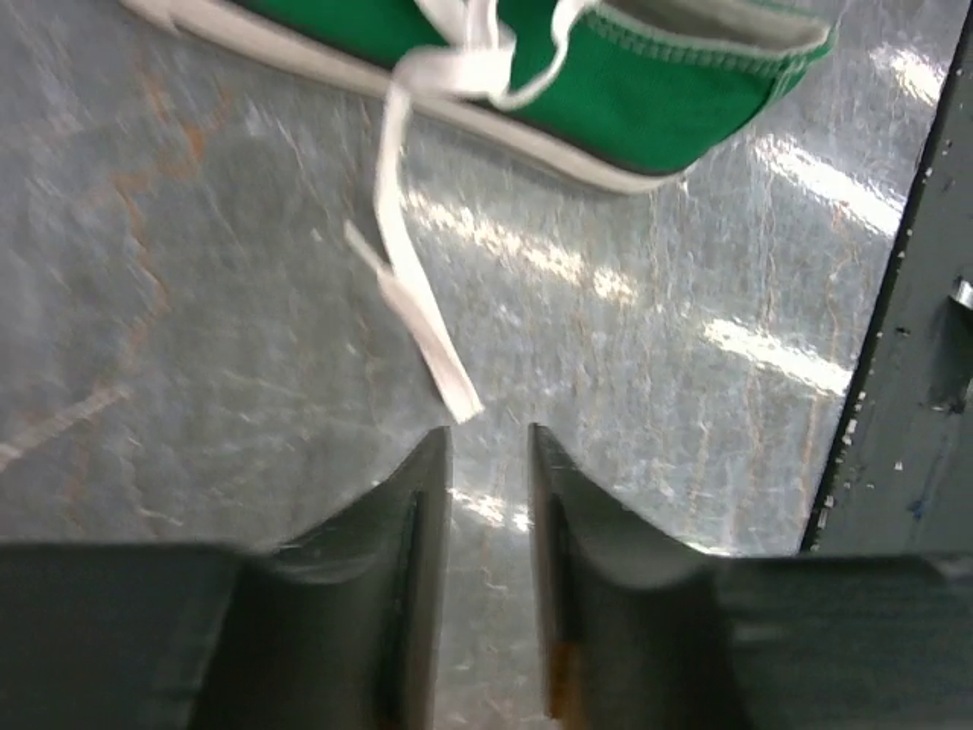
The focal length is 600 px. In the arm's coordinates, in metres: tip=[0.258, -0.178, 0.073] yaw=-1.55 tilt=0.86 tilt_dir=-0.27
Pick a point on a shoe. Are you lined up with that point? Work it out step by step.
Shoe: at (660, 79)
Spot straight below the gripper: (430, 406)
Offset right in the image ~ 0.063 m
Offset up in the image ~ 0.104 m
Image right, in the arm's axes = (cos(yaw), sin(yaw)) = (cos(-1.55), sin(-1.55)) = (0.021, -1.000)
Image up, in the arm's axes = (-sin(yaw), cos(yaw)) = (1.000, 0.021)
Move = offset right * image right + offset up * image up = 0.063 * (0.021, -1.000) + 0.104 * (1.000, 0.021) = (0.105, -0.061) m
Goal = tip + move = (0.258, -0.178) + (0.105, -0.061) = (0.363, -0.239) m
Distance to move = sqrt(0.105**2 + (-0.061)**2) = 0.121 m
Lined up (within 0.02 m)? 0.121 >= 0.02, so no
